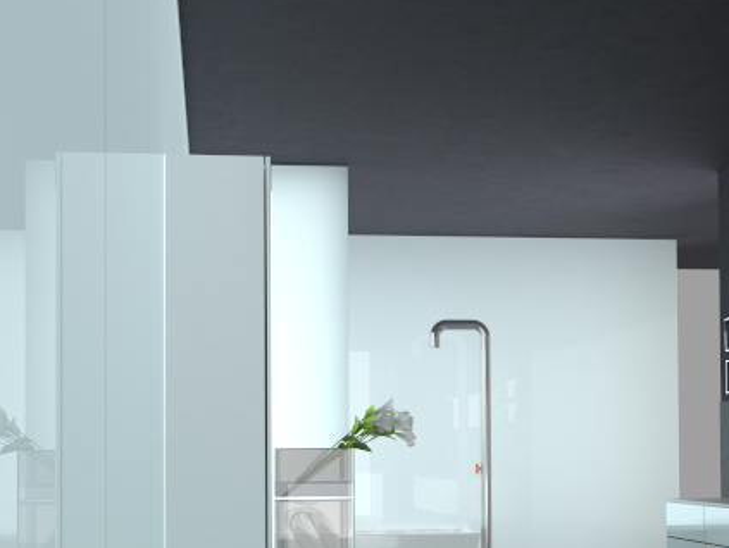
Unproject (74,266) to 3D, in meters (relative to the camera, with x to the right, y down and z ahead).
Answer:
(-0.37, -0.01, 2.01)

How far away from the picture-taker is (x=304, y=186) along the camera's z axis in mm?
12456

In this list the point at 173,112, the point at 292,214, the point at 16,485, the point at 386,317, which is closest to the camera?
the point at 16,485

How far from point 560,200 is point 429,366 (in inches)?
112

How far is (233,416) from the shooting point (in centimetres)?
575

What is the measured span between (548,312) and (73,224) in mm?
14660

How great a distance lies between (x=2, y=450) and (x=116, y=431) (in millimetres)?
1548

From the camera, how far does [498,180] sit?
13.2 metres

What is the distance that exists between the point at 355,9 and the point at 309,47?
0.80m

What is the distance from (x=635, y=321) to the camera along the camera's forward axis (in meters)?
16.5

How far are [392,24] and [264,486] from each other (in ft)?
11.7

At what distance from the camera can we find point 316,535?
11351 millimetres

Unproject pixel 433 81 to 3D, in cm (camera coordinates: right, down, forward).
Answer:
(44, -120, 977)

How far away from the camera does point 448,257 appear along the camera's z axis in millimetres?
16412

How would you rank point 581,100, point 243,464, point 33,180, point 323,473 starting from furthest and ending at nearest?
1. point 323,473
2. point 581,100
3. point 243,464
4. point 33,180

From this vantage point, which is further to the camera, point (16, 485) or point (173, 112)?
point (173, 112)

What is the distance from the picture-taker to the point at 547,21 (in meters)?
8.42

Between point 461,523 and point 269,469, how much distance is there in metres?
9.61

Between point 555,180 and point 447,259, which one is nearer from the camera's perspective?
point 555,180

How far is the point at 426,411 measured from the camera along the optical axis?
16.2 metres

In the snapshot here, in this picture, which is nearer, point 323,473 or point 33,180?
point 33,180

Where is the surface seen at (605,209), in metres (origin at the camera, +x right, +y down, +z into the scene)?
(2.33, -0.62, 14.74)

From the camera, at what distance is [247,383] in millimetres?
5774
